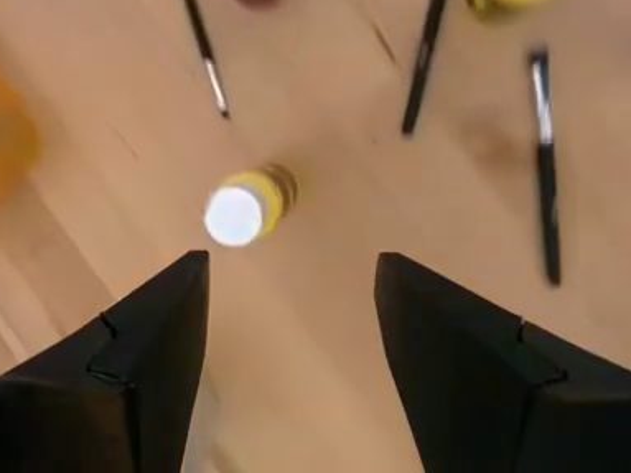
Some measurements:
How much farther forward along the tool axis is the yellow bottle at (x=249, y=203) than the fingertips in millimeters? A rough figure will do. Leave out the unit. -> 119
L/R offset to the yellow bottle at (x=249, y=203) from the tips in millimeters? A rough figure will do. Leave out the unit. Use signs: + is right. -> -7
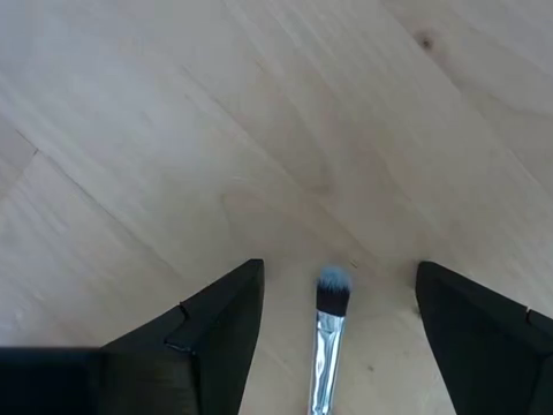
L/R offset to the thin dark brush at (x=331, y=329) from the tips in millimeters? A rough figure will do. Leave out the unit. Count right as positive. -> -3
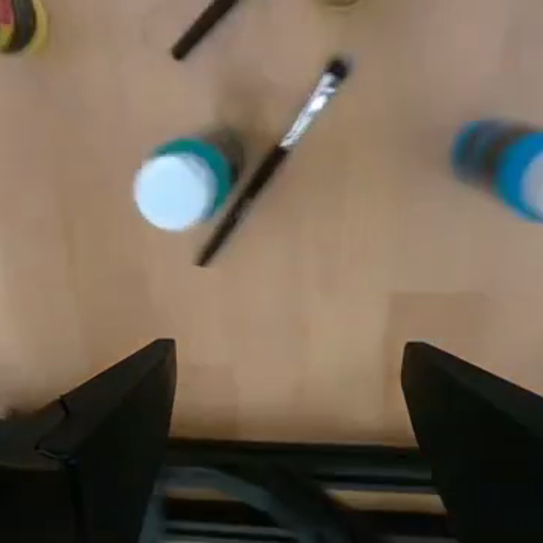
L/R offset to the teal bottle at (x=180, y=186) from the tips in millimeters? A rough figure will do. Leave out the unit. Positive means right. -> -32
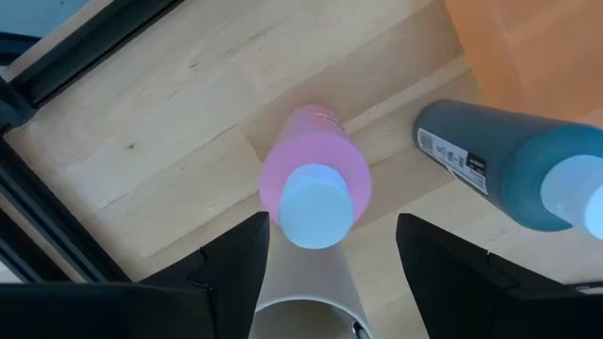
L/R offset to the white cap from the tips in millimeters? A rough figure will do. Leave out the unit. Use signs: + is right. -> -6
